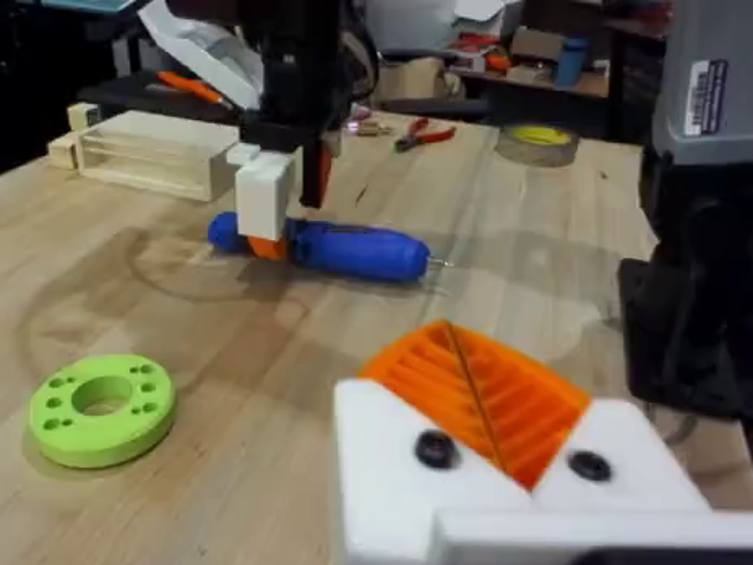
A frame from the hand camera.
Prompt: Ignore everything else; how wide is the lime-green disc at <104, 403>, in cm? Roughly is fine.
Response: 9 cm

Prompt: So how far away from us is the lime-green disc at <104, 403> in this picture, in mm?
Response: 393 mm

